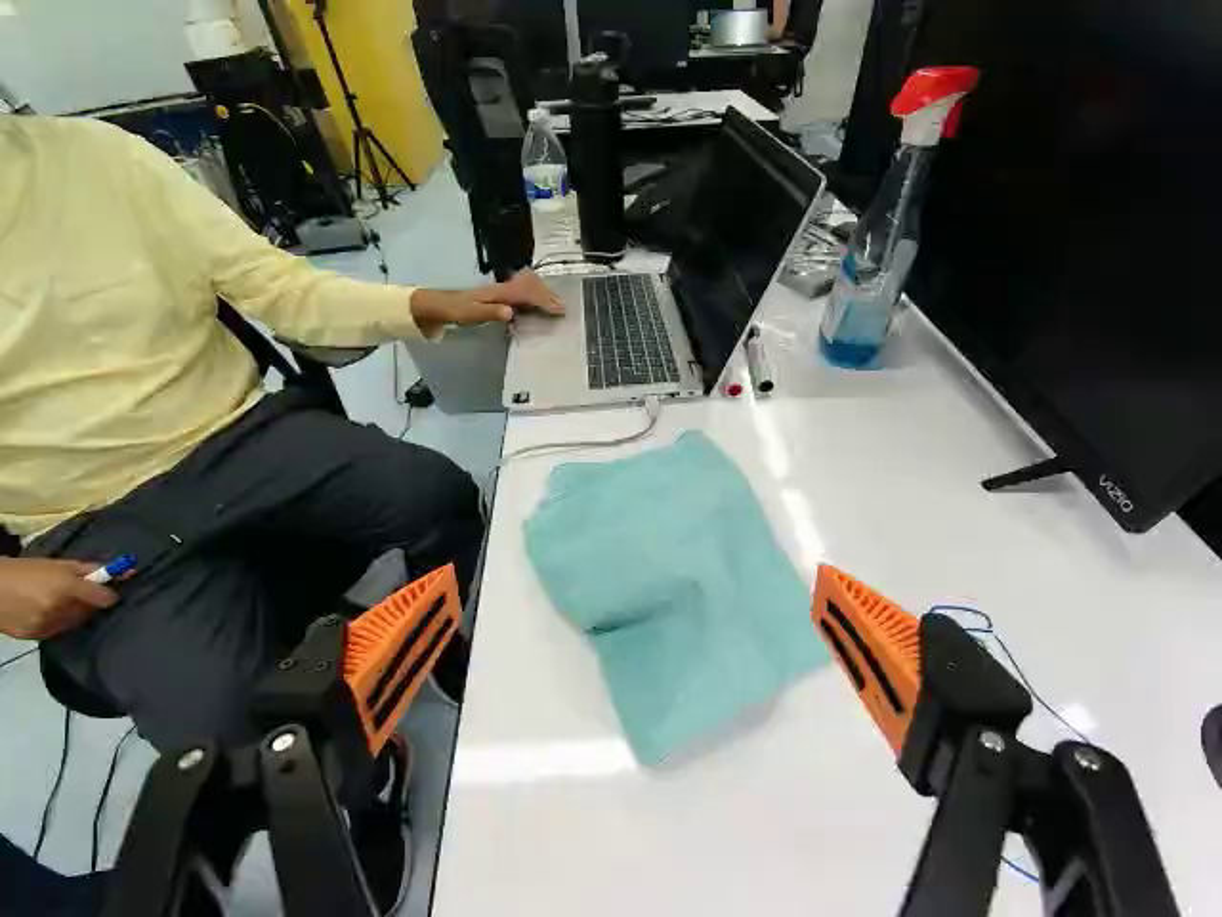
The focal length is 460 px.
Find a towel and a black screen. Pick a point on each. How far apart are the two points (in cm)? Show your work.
Towel: at (669, 585), depth ~ 31.5 cm
Black screen: at (1087, 287), depth ~ 34.2 cm
Offset in the image plane ~ 39.2 cm
Depth offset = 34.2 - 31.5 = 2.7 cm
Total distance = sqrt(offset in the image plane**2 + depth offset**2) = sqrt(39.2**2 + 2.7**2) = 39.3 cm
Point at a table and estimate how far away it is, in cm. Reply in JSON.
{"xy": [545, 843], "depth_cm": 25.1}
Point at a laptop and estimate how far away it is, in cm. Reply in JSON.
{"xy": [629, 335], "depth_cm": 57.9}
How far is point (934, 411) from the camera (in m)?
0.49
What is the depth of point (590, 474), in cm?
41.6
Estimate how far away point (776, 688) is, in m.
0.30
